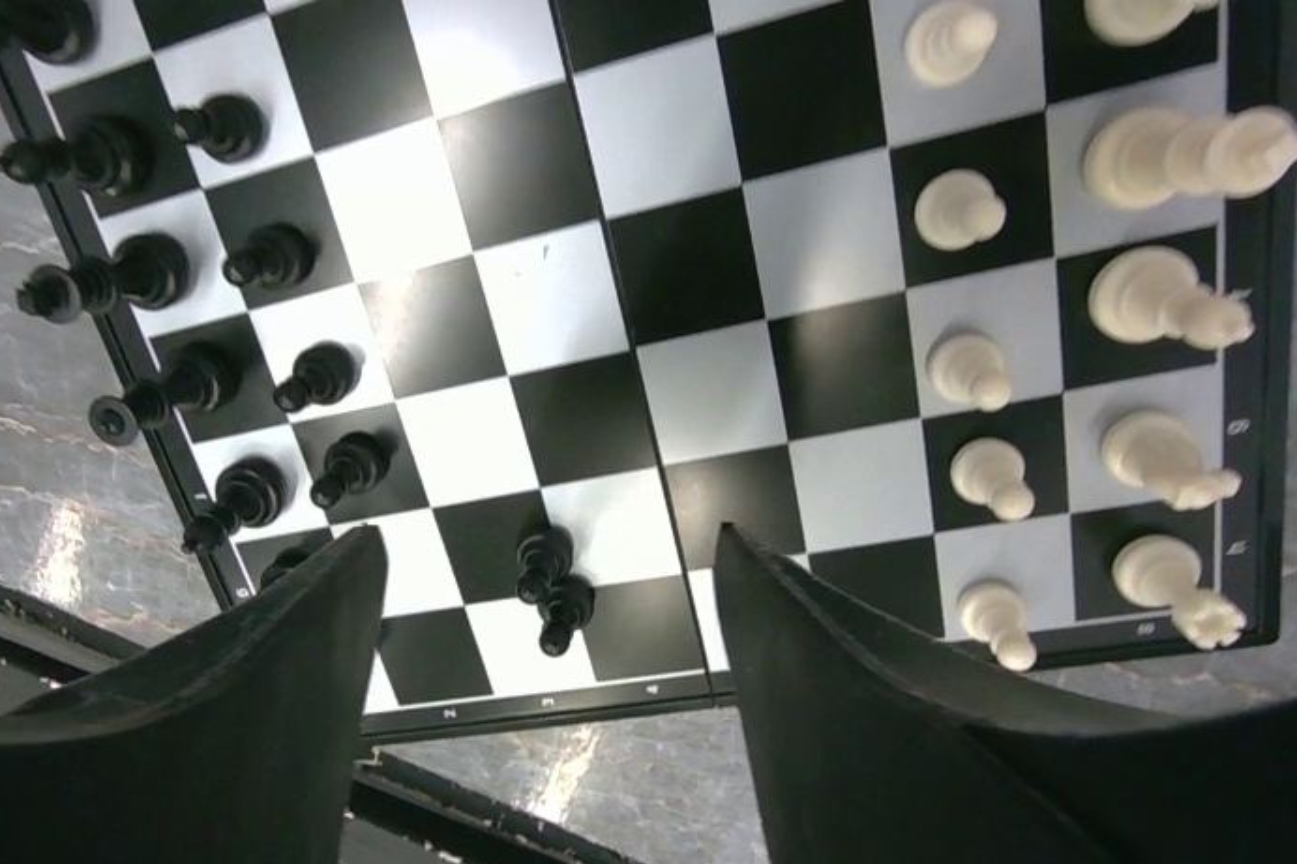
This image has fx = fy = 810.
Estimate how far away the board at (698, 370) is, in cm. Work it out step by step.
Physical size ~ 28.8 cm
Edges: (120, 370), (1286, 370)
Apparent size = 1286 - 120 = 1166 px
Depth = focal length * physical size / apparent size = 810 * 28.8 / 1166 = 20.0 cm
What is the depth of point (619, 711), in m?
0.239
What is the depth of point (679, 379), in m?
0.200
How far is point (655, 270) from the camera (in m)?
0.191
